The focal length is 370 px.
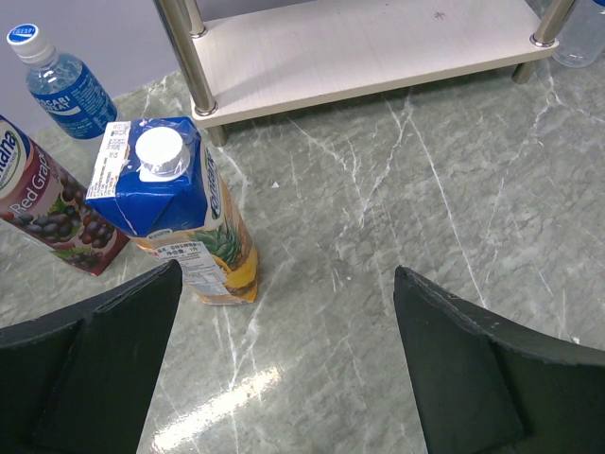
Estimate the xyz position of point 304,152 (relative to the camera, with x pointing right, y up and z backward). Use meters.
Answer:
(0.005, 0.107, -0.516)

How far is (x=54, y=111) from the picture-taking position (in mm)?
384

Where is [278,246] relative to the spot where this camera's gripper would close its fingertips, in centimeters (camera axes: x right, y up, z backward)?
(-2.2, -0.3, -30.5)

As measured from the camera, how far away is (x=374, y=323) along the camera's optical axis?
1.328ft

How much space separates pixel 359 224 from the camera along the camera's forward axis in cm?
46.1

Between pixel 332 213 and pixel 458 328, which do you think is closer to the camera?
pixel 458 328

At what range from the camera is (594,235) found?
1.429 ft

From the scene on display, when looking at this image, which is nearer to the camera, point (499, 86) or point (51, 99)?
point (51, 99)

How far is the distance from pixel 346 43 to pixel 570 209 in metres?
0.365

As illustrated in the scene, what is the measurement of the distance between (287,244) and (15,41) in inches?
13.11

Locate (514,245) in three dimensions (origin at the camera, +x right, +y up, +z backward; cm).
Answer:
(25.3, -1.9, -43.6)

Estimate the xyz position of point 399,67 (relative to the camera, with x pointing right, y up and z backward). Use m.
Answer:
(0.131, 0.216, -0.491)

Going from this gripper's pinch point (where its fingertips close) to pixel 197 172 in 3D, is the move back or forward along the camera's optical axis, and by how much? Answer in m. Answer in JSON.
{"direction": "forward", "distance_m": 0.095}

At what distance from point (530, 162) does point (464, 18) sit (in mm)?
230

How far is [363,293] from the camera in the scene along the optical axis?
42.1 cm

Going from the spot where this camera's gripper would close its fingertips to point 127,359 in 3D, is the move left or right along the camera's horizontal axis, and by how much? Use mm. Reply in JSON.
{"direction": "left", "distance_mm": 44}

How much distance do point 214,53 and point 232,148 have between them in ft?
0.456

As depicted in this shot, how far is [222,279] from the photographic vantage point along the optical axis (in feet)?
1.153

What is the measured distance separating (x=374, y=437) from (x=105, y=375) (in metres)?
0.333

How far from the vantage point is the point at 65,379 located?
7.8cm

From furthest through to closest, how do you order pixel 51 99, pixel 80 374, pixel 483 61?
pixel 483 61
pixel 51 99
pixel 80 374

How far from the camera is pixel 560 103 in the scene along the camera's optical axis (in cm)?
53.0

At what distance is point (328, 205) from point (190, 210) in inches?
9.99

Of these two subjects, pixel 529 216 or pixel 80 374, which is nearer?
pixel 80 374

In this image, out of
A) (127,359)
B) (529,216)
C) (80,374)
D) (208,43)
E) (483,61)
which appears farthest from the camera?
(208,43)

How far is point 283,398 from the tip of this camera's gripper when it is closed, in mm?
276

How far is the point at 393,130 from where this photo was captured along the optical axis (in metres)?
0.525
